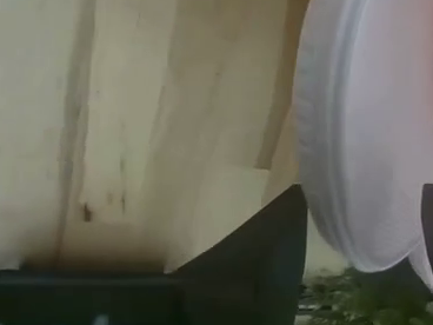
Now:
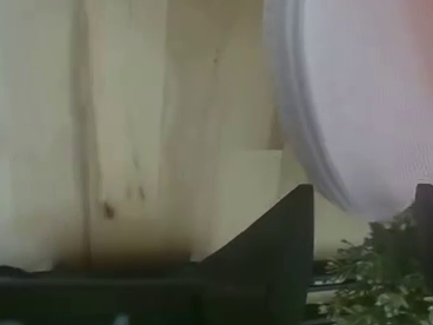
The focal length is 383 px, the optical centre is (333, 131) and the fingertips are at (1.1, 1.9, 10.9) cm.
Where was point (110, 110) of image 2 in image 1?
[103, 112]
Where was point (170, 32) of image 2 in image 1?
[175, 42]
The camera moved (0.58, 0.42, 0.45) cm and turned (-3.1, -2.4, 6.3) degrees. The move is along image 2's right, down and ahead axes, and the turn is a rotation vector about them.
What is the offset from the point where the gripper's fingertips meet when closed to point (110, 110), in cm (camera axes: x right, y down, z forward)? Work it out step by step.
In image 1: (103, 112)
Lens distortion: small
With the camera's turn undone = (103, 112) rotated by (3.1, 2.4, -6.3) degrees = (122, 116)
Disparity in x = 122 − 110 = 12 px
Pixels from centre = 122 − 333 = -211 px
Depth = (focal length × move right − pixels from centre × move ahead) ÷ disparity = (383 × 0.58 − (-211) × 0.45) ÷ 12 = (222.14 − (-94.95)) ÷ 12 = 317.09 ÷ 12 = 26.4 cm
Right of the camera ≈ -15.6 cm
Down from the camera ≈ -1.5 cm
Offset = (right, down, depth) − fingertips = (-15.6, -1.5, 26.4) − (1.1, 1.9, 10.9) = (-16.7, -3.4, 15.5) cm
Between the fingers? no
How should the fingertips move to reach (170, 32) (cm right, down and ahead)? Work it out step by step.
In image 1: (175, 42)
Lens distortion: small
With the camera's turn undone = (175, 42) rotated by (3.1, 2.4, -6.3) degrees = (182, 39)
Disparity in x = 182 − 170 = 12 px
Pixels from centre = 182 − 333 = -151 px
Depth = (focal length × move right − pixels from centre × move ahead) ÷ disparity = (383 × 0.58 − (-151) × 0.45) ÷ 12 = (222.14 − (-67.95)) ÷ 12 = 290.09 ÷ 12 = 24.2 cm
Right of the camera = (x − centre x) × depth ÷ focal length = (170 − 333) × 24.2 ÷ 383 = -10.3 cm
Down from the camera = (y − centre y) × depth ÷ focal length = (32 − 131) × 24.2 ÷ 383 = -6.3 cm
Offset = (right, down, depth) − fingertips = (-10.3, -6.3, 24.2) − (1.1, 1.9, 10.9) = (-11.4, -8.2, 13.3) cm
Between the fingers? no
